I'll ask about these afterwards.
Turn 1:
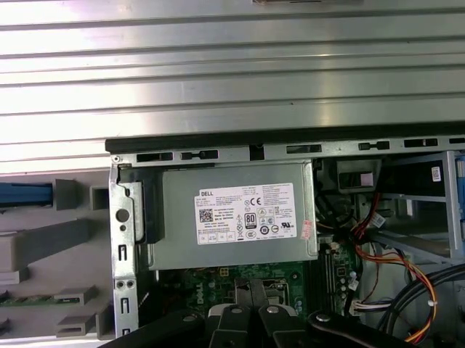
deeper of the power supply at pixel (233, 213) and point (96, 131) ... point (96, 131)
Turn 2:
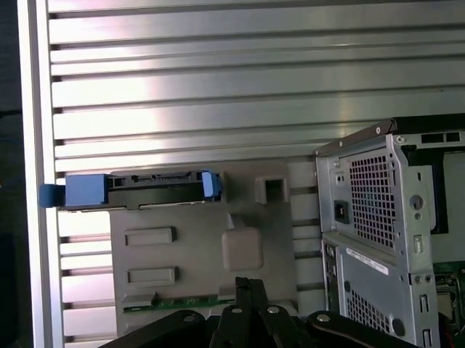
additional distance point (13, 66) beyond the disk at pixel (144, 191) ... 38in
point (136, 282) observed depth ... 13in
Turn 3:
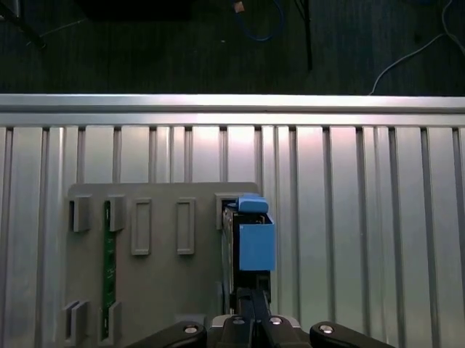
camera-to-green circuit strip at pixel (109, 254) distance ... 11in
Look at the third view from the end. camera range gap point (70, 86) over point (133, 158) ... 7in
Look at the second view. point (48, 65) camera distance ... 14in
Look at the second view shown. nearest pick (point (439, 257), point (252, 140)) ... point (439, 257)
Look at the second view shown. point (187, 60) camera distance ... 14in
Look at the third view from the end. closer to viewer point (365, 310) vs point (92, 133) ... point (365, 310)
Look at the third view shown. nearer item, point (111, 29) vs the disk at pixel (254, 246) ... the disk at pixel (254, 246)
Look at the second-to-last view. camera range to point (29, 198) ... 14in
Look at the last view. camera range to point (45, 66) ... 44in
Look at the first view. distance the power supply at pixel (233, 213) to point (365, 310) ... 9in
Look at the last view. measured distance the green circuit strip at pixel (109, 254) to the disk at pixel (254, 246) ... 8in
